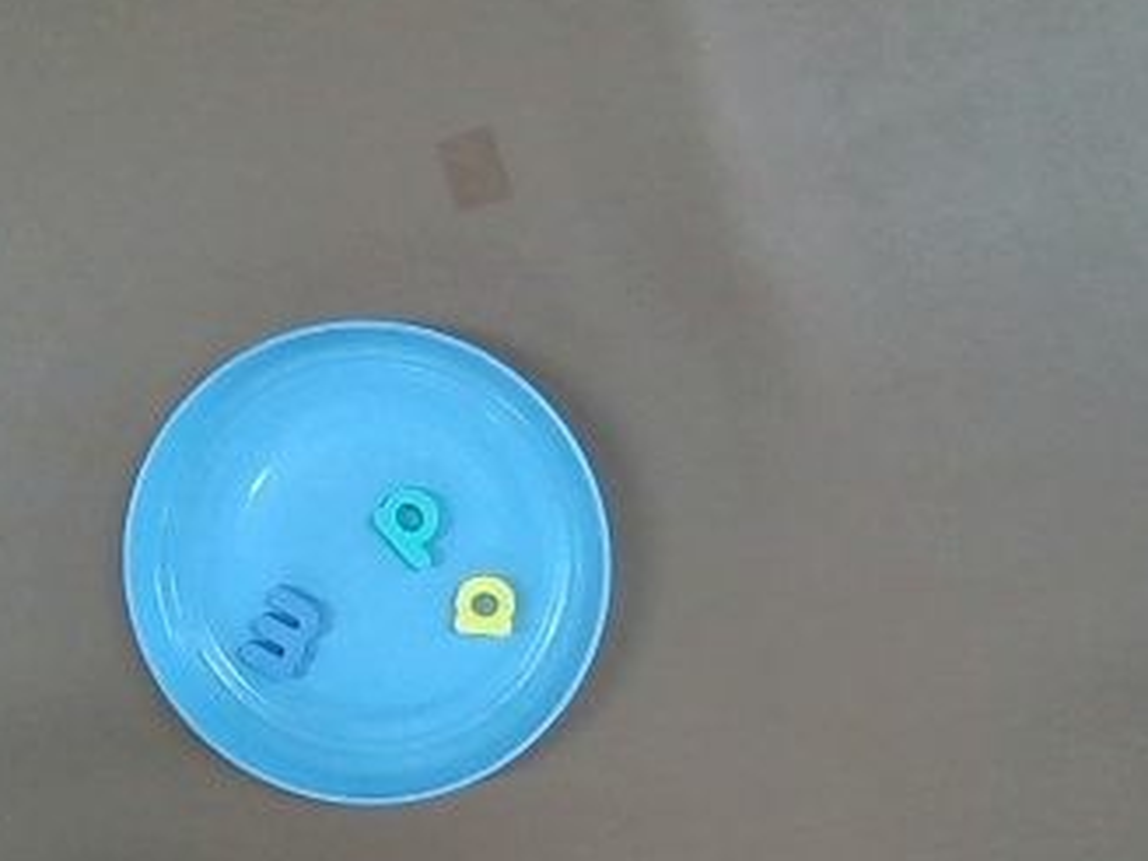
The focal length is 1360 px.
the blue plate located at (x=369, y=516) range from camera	567 millimeters.
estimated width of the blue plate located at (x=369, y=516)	198 millimeters.
